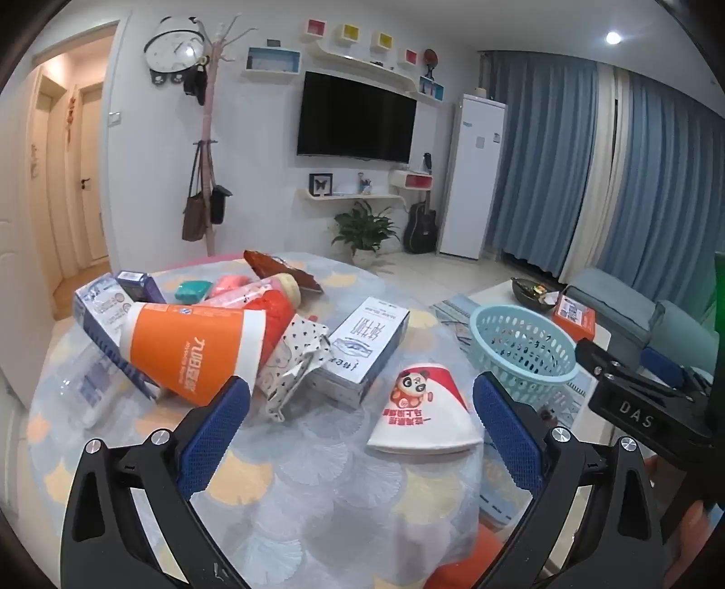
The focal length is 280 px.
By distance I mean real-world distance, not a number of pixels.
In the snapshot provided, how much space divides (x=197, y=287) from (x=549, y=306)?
1350mm

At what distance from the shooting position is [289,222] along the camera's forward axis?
196.4cm

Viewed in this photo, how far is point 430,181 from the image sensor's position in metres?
2.446

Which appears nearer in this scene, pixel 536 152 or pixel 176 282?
pixel 176 282

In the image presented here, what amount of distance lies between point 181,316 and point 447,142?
10.128ft

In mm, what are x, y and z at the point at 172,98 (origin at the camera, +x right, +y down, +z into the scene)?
(-1141, -1205, 1034)

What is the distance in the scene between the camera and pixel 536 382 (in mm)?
407

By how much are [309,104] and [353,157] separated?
1.829 feet

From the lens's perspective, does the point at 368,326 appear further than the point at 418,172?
No

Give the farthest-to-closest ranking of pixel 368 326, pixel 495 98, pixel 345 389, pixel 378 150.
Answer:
pixel 495 98, pixel 378 150, pixel 368 326, pixel 345 389

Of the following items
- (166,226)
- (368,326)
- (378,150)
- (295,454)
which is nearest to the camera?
(295,454)

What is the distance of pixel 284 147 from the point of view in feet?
5.457

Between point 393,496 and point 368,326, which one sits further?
point 368,326

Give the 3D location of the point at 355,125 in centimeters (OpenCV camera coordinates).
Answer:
(-5.7, -131.8, 181.9)

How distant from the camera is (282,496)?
16.2cm

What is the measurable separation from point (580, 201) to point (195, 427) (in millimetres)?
3010

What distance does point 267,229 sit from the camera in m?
1.887

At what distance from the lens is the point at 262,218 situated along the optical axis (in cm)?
182.2

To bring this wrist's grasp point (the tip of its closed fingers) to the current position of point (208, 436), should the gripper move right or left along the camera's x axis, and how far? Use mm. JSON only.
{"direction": "left", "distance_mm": 47}

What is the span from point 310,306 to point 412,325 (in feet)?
0.456

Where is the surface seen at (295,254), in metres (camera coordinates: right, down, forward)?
(-0.129, -0.086, 0.516)

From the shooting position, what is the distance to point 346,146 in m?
1.872

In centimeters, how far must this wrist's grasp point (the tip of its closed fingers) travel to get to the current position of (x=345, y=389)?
11.6

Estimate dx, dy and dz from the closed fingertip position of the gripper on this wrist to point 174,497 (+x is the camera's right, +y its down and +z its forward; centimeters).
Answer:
(-4.2, 0.9, -9.1)

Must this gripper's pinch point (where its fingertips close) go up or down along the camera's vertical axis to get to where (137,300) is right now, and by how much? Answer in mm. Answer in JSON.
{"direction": "up", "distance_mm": 34}

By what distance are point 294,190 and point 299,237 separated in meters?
0.370

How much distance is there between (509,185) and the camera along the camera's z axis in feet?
8.199
